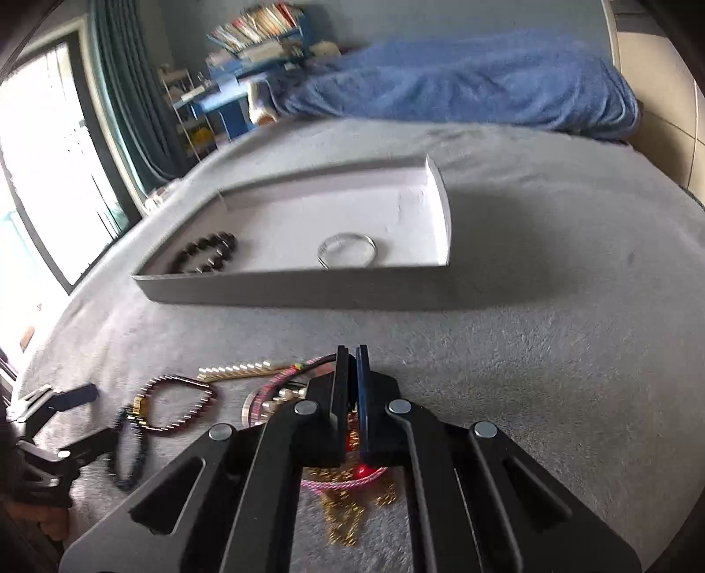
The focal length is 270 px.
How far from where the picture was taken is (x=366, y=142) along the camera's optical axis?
48.4 centimetres

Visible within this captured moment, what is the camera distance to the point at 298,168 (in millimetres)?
435

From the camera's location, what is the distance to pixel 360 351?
11.4cm

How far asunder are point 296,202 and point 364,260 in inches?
6.31

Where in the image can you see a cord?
[309,366]

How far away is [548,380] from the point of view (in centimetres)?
11.1

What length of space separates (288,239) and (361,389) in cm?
19.7

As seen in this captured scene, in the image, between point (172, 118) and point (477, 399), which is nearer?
point (477, 399)

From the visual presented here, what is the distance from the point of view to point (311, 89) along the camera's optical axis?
30.27 inches

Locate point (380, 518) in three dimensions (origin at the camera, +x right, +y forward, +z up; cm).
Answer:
(1.3, 8.5, -9.8)

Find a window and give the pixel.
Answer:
(49, 176)

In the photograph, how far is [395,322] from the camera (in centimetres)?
16.3

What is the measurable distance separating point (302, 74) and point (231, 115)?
92.9 cm

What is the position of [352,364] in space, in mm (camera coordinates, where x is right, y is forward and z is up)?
(2, 114, -33)

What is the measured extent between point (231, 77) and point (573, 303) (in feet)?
5.556

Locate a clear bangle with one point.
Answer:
(348, 250)

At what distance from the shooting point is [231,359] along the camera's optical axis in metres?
0.165

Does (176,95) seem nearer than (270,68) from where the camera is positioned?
No

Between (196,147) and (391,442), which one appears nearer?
(391,442)

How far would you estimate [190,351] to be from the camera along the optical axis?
176 millimetres
